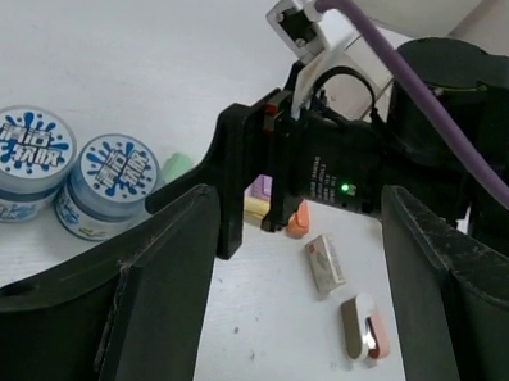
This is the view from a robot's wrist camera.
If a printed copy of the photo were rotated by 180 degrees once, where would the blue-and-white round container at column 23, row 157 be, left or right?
Right
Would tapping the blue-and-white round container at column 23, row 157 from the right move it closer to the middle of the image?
No
